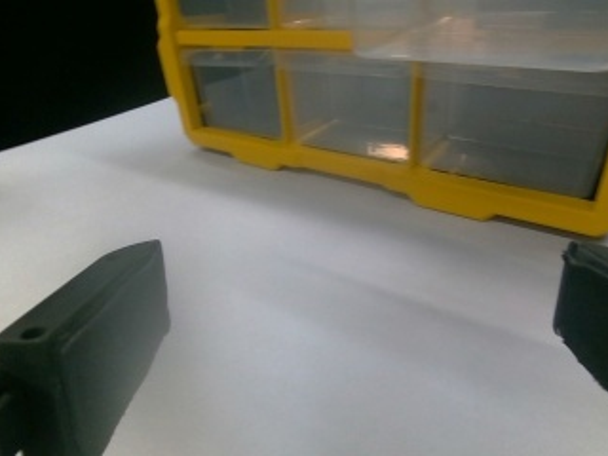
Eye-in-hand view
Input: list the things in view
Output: A yellow organizer with clear drawers, a white surface and two dark gripper fingers.
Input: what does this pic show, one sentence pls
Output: A wrist camera view of a yellow organizer with clear drawers on a white surface, with two dark gripper fingers at the sides.
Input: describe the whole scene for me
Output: A yellow-framed organizer with clear plastic drawers stands on a plain white surface. Dark gripper fingers reach in from the left and right edges, with nothing between them. The top left corner of the background is black.
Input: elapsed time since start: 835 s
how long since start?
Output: 835 s
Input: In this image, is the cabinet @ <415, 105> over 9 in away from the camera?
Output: yep
